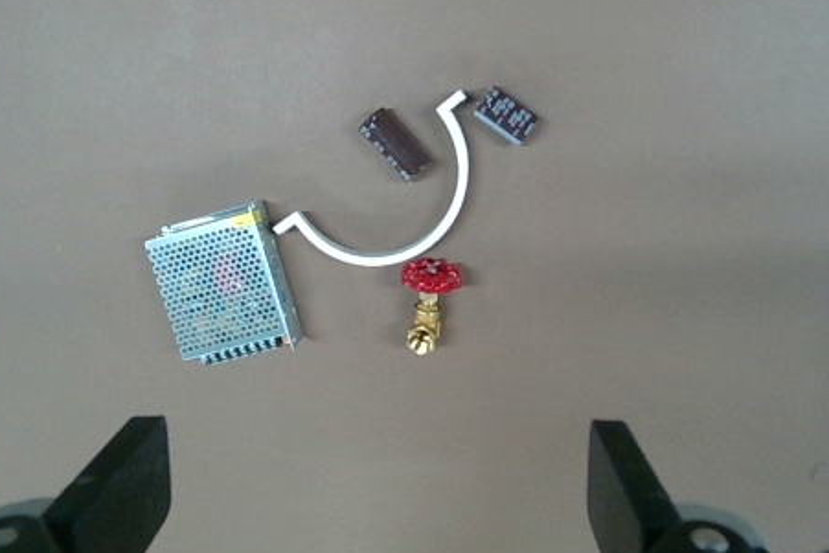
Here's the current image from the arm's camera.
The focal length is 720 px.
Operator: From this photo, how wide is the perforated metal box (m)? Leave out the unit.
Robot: 0.104
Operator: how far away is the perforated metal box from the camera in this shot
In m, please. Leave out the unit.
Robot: 0.599
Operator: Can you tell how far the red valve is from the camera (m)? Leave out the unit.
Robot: 0.591
